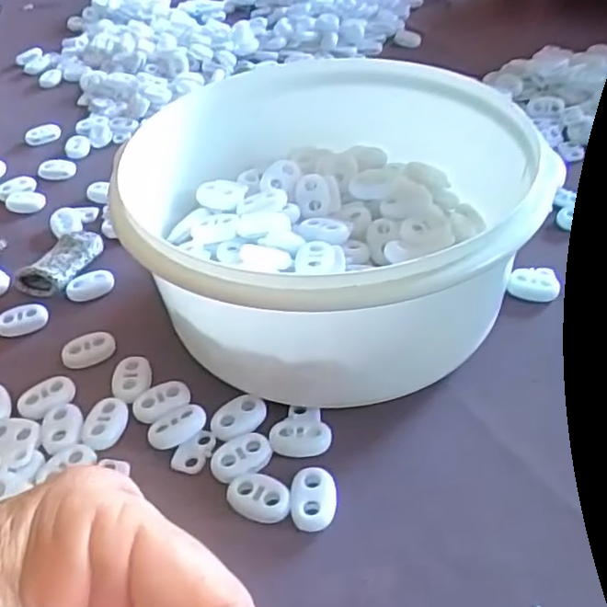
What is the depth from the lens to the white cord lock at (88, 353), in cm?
27.6
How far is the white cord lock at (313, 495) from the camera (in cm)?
21.7
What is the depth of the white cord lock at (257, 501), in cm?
21.8
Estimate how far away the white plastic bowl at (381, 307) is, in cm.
26.6
